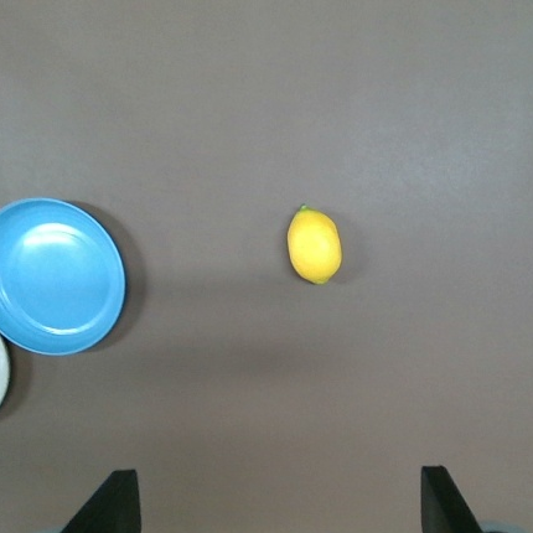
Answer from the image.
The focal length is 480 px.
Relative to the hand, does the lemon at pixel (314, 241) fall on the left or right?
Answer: right
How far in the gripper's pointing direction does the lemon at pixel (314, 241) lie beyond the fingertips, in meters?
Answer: 0.38
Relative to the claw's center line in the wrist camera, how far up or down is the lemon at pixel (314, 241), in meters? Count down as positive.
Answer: -0.08
